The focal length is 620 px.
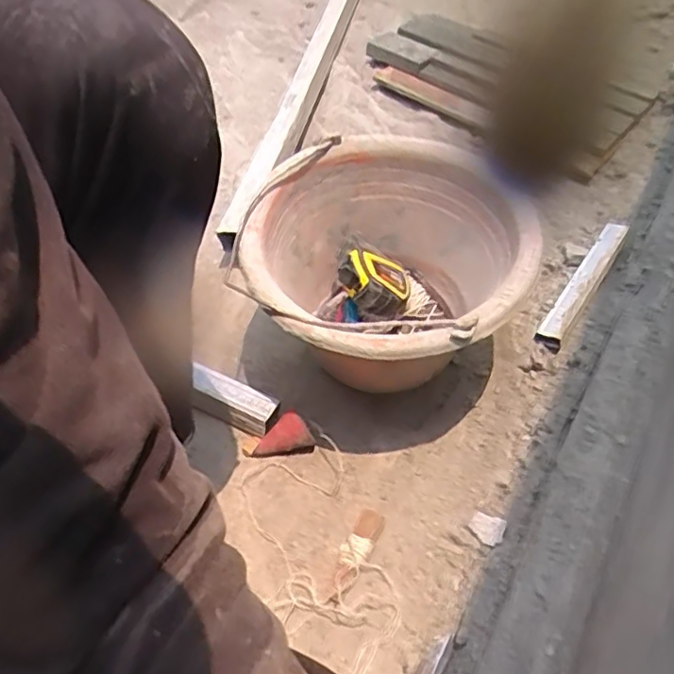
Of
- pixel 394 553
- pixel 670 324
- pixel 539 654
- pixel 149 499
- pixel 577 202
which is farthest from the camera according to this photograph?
pixel 577 202

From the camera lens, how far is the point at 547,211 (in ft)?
2.655

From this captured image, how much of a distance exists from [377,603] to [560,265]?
0.443 meters

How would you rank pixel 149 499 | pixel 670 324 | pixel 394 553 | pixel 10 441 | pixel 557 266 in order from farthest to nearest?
pixel 557 266 > pixel 670 324 > pixel 394 553 > pixel 149 499 > pixel 10 441

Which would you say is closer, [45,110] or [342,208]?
[45,110]

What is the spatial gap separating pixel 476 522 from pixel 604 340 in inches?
9.62

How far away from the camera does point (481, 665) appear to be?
0.425 m

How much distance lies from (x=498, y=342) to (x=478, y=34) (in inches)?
27.10

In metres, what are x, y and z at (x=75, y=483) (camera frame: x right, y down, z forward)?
(-0.093, 0.052, 0.218)

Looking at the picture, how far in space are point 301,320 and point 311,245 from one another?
18.2 centimetres

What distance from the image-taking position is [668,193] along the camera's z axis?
0.758 metres

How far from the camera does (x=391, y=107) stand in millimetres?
909

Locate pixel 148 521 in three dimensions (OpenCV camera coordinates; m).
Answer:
(-0.072, 0.071, 0.236)

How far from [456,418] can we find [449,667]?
222 millimetres

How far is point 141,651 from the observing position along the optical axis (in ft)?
0.724

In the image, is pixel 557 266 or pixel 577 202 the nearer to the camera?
pixel 557 266

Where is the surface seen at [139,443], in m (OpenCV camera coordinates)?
(-0.076, 0.041, 0.236)

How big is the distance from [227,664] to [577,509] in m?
0.343

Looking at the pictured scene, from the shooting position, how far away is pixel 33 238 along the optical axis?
0.741 ft

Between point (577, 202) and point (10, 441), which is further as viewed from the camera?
point (577, 202)

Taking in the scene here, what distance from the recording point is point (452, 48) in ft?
3.352

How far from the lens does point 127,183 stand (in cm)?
27.9

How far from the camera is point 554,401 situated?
0.591 m
